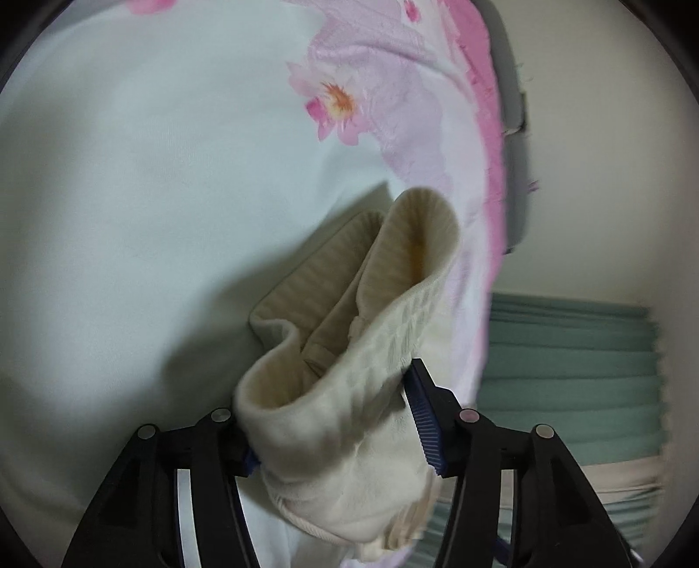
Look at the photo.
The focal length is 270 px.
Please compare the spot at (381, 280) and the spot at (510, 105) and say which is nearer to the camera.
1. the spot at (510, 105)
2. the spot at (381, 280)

2. the spot at (381, 280)

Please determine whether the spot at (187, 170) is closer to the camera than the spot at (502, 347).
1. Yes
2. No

1. Yes

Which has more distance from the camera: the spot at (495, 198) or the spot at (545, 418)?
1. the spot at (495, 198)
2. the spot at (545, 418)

2. the spot at (545, 418)

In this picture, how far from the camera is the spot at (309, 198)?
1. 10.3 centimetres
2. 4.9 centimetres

1. 10.3 centimetres

